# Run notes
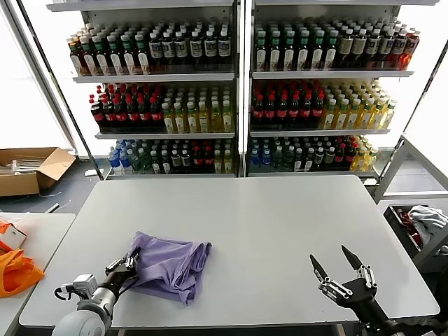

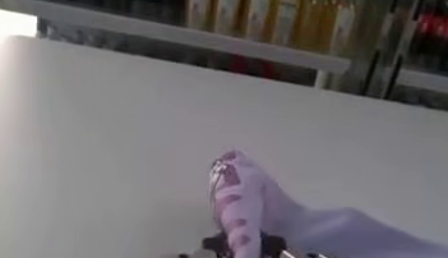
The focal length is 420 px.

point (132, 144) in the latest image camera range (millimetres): 341
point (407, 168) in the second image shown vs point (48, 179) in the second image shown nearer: point (48, 179) in the second image shown
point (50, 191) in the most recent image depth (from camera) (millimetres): 268
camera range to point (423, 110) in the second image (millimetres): 565
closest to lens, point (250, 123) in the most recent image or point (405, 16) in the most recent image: point (250, 123) in the most recent image
